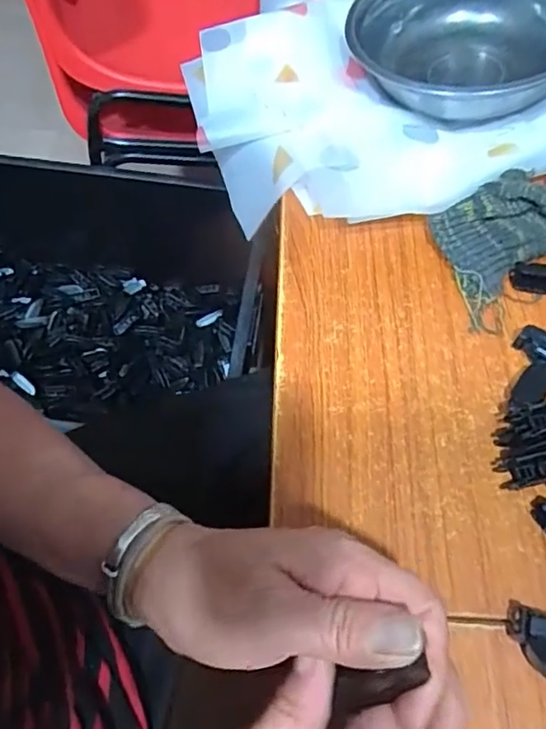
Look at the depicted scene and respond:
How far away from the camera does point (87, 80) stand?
0.761 metres

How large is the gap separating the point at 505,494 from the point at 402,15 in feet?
1.366

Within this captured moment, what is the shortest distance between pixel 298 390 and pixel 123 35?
1.096 m

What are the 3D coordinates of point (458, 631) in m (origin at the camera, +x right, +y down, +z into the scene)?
(0.099, 0.140, 0.319)

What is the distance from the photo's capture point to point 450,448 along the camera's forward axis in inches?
14.38

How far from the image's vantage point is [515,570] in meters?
0.336

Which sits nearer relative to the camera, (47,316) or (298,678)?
(298,678)

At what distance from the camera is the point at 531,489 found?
35.4cm

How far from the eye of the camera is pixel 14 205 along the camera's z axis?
0.897 metres

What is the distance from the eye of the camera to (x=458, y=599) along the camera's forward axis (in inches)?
12.89

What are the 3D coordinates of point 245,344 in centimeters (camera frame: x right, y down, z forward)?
(-3.6, -2.7, 73.8)

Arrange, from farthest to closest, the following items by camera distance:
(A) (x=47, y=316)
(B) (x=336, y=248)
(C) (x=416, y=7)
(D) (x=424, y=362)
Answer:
(A) (x=47, y=316)
(C) (x=416, y=7)
(B) (x=336, y=248)
(D) (x=424, y=362)

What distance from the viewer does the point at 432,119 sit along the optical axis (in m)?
0.475

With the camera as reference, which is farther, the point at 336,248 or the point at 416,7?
the point at 416,7

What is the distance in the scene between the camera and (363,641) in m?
0.222

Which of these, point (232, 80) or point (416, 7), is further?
point (232, 80)

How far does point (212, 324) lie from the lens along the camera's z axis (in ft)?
3.269

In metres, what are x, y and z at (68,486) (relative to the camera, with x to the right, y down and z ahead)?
(-0.097, 0.057, 0.279)

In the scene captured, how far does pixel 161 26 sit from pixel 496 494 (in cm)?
111.4

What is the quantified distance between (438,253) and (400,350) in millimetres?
87

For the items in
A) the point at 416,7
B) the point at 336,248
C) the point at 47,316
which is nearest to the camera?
the point at 336,248

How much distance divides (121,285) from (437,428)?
2.466 feet

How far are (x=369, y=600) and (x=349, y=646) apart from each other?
2.1 centimetres
